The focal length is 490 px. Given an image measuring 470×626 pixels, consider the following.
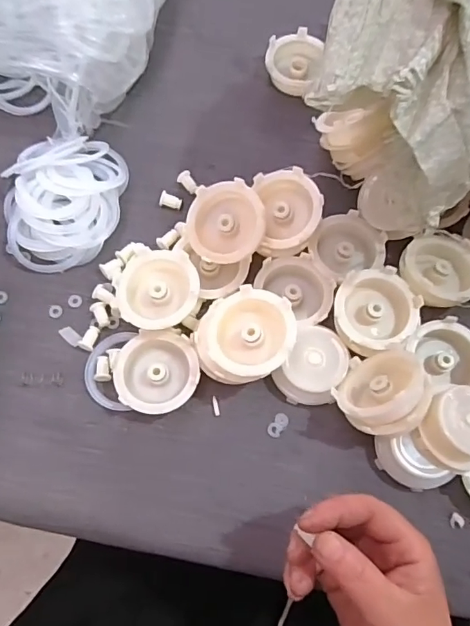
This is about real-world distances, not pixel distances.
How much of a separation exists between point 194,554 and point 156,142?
12.11 inches

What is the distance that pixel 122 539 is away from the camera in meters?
0.284

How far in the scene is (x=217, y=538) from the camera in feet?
0.951

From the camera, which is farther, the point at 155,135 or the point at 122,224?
the point at 155,135

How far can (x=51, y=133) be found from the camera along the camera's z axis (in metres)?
0.401

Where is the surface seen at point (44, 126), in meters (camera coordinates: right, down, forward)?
(-0.153, -0.148, 0.402)

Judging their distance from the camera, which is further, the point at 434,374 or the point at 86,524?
the point at 434,374

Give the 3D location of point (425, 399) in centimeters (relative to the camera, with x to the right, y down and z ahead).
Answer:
(11.2, 5.1, 28.4)

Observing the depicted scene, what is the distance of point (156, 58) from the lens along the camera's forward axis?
42.9 cm

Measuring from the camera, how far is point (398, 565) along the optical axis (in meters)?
0.240

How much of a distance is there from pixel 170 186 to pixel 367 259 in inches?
6.25

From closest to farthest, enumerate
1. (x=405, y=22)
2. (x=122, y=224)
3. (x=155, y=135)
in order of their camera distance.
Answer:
(x=405, y=22) < (x=122, y=224) < (x=155, y=135)

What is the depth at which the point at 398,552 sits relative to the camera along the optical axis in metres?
0.241

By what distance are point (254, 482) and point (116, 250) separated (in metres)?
0.189

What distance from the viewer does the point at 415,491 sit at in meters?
0.304

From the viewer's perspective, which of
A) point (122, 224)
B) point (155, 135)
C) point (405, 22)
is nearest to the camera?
point (405, 22)

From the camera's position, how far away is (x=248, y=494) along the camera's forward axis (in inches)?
11.82

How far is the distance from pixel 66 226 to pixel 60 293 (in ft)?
0.153

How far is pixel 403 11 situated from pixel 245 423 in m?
0.235

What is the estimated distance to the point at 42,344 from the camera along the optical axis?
1.083 feet

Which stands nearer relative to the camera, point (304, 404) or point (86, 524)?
point (86, 524)

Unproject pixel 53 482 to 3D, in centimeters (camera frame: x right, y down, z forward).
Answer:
(-11.3, 10.5, 29.2)

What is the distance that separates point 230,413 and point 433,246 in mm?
187
